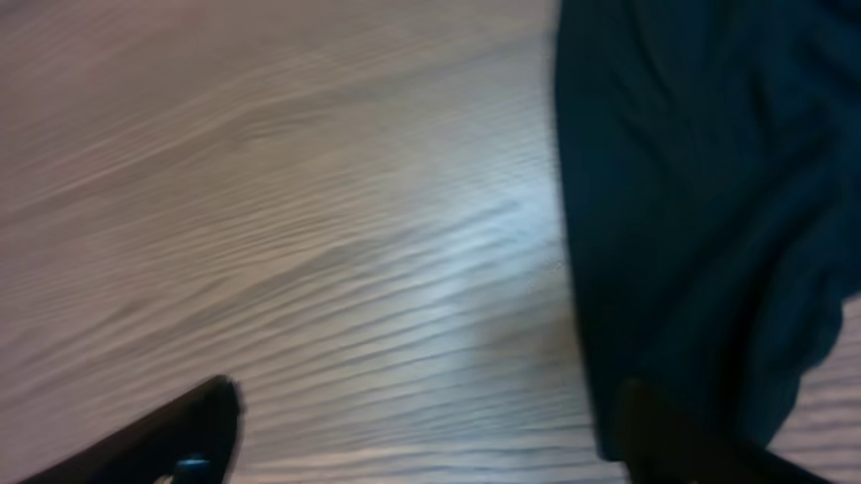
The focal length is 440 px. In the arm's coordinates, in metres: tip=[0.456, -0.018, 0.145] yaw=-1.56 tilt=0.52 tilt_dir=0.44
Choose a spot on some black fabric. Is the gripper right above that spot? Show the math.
Black fabric: at (709, 85)
Spot straight below the gripper: (491, 315)
Gap right in the picture ≈ 0.106 m
Gap up in the picture ≈ 0.114 m
Picture right, in the arm's axes = (cos(yaw), sin(yaw)) = (cos(-1.56), sin(-1.56)) = (0.011, -1.000)
Picture up, in the arm's axes = (-sin(yaw), cos(yaw)) = (1.000, 0.011)
Move = gap right × picture right + gap up × picture up = 0.106 × (0.011, -1.000) + 0.114 × (1.000, 0.011) = (0.115, -0.105) m
Target = tip + move = (0.456, -0.018) + (0.115, -0.105) = (0.571, -0.123) m
Length of the move = √(0.115² + (-0.105)²) = 0.156 m
Lined up (within 0.02 m)? 0.156 ≥ 0.02, so no
